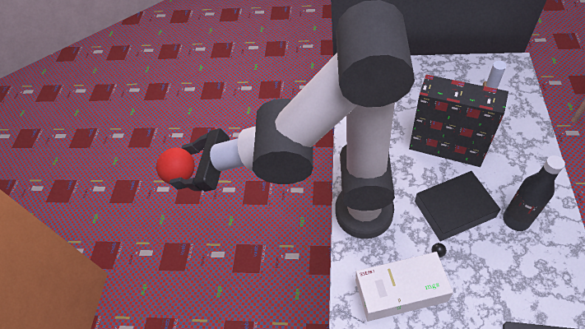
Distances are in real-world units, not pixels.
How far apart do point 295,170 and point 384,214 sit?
1.101ft

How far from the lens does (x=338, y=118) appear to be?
27.17 inches

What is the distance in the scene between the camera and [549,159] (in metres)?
0.813

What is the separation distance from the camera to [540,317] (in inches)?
34.70

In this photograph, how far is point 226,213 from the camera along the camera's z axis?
2168mm

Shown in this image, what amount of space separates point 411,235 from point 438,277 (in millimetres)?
138

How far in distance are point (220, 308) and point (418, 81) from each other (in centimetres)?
126.2

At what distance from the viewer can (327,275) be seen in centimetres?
194.6

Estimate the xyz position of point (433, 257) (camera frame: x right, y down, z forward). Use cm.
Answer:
(28.6, 19.0, 90.7)

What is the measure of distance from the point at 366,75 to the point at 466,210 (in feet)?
1.722

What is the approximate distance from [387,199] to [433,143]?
278 millimetres

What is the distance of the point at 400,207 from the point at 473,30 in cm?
60.6

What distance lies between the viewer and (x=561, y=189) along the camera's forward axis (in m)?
1.027

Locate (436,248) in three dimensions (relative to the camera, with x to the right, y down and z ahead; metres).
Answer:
(0.307, 0.180, 0.951)

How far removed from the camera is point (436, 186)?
101.9cm

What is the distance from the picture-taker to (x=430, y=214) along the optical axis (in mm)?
983

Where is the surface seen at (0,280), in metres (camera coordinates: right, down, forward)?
(-0.917, 0.366, 1.433)

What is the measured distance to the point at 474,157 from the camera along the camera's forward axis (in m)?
1.060
